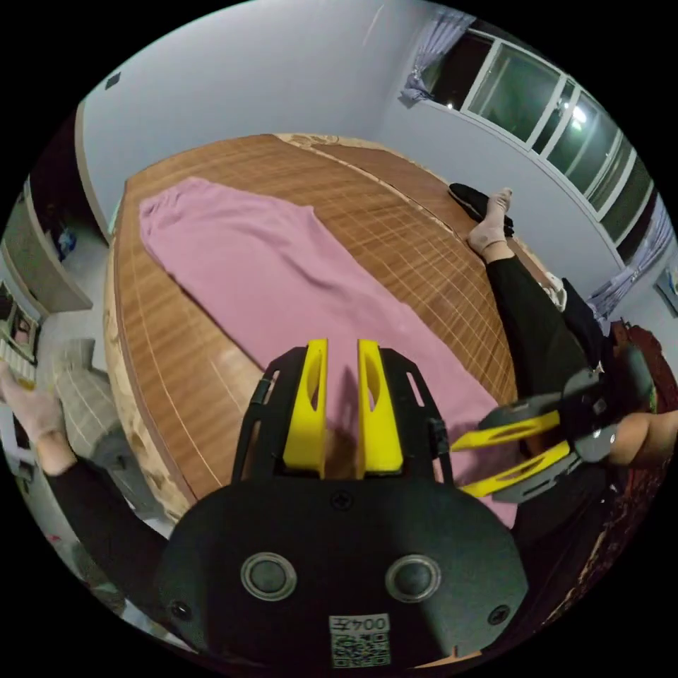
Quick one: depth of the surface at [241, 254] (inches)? 10.4 in
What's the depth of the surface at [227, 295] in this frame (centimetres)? 23.4 cm
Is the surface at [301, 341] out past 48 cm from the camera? Nope
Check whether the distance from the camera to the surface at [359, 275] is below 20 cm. Nope
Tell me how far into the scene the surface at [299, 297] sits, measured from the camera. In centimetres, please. 25.8 cm
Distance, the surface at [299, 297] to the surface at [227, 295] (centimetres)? 9.8 cm
